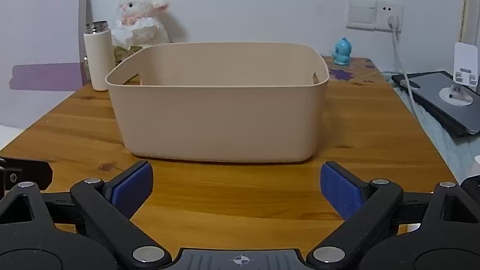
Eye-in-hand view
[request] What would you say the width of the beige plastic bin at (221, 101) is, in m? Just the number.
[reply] 0.264
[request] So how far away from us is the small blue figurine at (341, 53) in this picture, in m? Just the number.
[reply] 0.759
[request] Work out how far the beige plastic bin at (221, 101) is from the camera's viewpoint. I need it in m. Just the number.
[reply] 0.345
